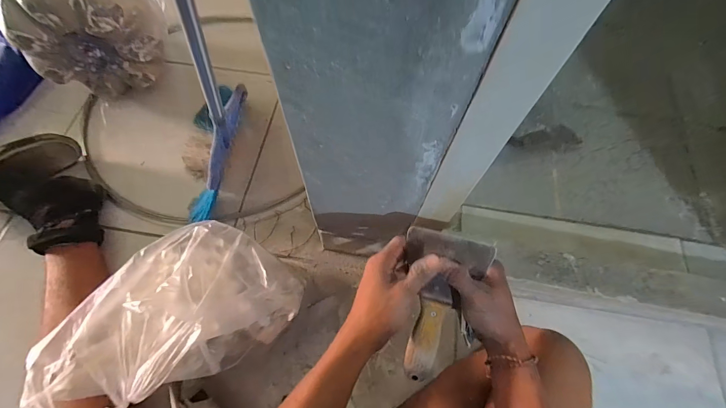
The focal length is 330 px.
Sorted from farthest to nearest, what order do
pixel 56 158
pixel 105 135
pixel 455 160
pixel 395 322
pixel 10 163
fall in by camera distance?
pixel 105 135 > pixel 56 158 > pixel 10 163 > pixel 395 322 > pixel 455 160

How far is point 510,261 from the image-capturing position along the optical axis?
531 millimetres

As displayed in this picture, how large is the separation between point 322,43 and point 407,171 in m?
0.145

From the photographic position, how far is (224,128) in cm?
52.1

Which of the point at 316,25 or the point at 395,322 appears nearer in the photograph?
the point at 316,25

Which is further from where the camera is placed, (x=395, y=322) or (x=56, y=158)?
(x=56, y=158)

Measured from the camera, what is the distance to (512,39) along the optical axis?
17.1 cm

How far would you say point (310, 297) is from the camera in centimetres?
55.5

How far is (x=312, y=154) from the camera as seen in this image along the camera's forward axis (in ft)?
1.012

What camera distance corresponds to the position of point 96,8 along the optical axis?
54.2 cm

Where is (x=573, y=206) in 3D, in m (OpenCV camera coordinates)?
(0.414, 0.004, 0.653)

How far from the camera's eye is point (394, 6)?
0.166 meters

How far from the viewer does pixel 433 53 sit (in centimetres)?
18.9

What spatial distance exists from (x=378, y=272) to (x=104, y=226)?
1.733ft

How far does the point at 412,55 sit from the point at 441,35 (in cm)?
2.0

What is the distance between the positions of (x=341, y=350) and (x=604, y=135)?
2.383 ft

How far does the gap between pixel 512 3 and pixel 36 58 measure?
2.584 feet

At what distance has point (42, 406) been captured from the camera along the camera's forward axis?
1.036 feet

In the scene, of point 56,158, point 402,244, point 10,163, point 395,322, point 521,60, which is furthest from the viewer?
point 56,158

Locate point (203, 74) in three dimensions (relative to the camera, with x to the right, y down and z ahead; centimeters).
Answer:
(-19.8, -16.0, 41.1)

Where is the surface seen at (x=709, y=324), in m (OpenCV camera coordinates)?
(0.557, 0.194, 0.535)

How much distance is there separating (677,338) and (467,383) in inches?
15.29

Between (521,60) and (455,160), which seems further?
(455,160)
